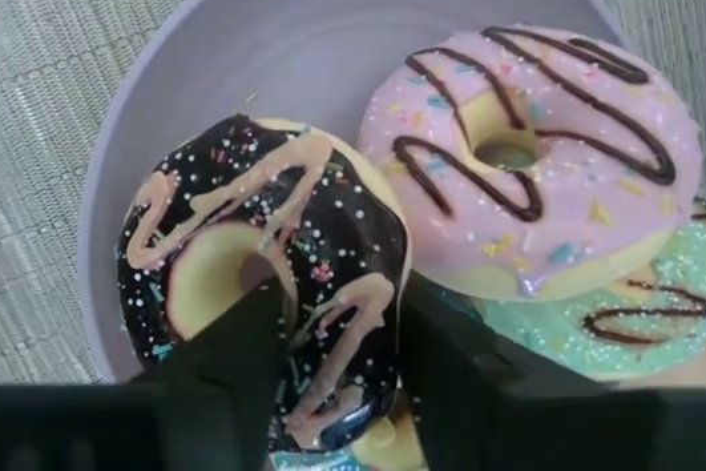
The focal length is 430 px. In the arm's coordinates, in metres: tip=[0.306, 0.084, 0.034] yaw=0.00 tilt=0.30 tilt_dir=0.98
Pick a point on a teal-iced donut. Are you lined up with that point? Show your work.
Teal-iced donut: pixel (620, 318)
Where the gripper would land: (341, 307)
Error right in the image ≈ 0.079 m
Error up in the image ≈ -0.005 m
Image right, in the arm's axes = (cos(yaw), sin(yaw)) = (cos(0.00), sin(0.00)) = (1.000, 0.000)
Image up, in the arm's axes = (-sin(yaw), cos(yaw)) = (0.000, 1.000)
Move = error right × image right + error up × image up = 0.079 × (1.000, 0.000) + (-0.005) × (0.000, 1.000) = (0.079, -0.005) m
Target = tip + move = (0.306, 0.084) + (0.079, -0.005) = (0.385, 0.079) m
Length of the move = √(0.079² + (-0.005)²) = 0.079 m
Lined up (within 0.02 m)? 0.079 ≥ 0.02, so no
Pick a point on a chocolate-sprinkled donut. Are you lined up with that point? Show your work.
Chocolate-sprinkled donut: pixel (261, 245)
Where the gripper would land: (341, 307)
Error right in the image ≈ -0.020 m
Error up in the image ≈ 0.017 m
Image right, in the arm's axes = (cos(yaw), sin(yaw)) = (cos(0.00), sin(0.00)) = (1.000, 0.000)
Image up, in the arm's axes = (-sin(yaw), cos(yaw)) = (0.000, 1.000)
Move = error right × image right + error up × image up = -0.020 × (1.000, 0.000) + 0.017 × (0.000, 1.000) = (-0.020, 0.017) m
Target = tip + move = (0.306, 0.084) + (-0.020, 0.017) = (0.286, 0.101) m
Length of the move = √((-0.020)² + 0.017²) = 0.026 m
Lined up (within 0.02 m)? 0.026 ≥ 0.02, so no
